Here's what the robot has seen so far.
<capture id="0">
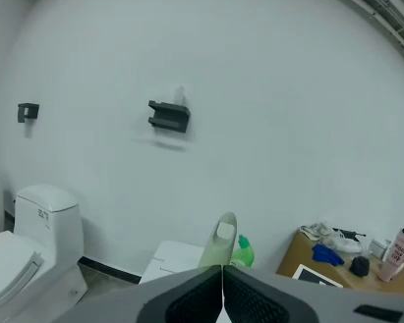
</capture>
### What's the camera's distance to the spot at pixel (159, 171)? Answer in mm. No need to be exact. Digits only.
686

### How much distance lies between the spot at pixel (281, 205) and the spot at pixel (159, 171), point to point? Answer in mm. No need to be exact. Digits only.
616

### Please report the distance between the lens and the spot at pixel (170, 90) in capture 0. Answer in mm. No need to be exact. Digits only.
660

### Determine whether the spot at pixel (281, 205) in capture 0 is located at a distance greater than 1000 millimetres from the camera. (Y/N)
N

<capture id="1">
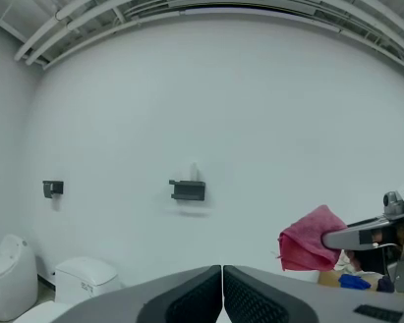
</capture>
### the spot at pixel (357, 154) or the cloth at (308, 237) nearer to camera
cloth at (308, 237)

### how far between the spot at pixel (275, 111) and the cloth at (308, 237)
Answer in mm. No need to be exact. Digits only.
718

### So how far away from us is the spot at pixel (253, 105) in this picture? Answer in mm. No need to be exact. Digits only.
753

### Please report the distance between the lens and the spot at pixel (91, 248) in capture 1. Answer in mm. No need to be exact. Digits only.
758

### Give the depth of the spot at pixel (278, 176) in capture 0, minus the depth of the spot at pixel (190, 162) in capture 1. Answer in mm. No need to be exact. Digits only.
-108

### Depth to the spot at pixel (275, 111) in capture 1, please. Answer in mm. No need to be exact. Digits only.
729

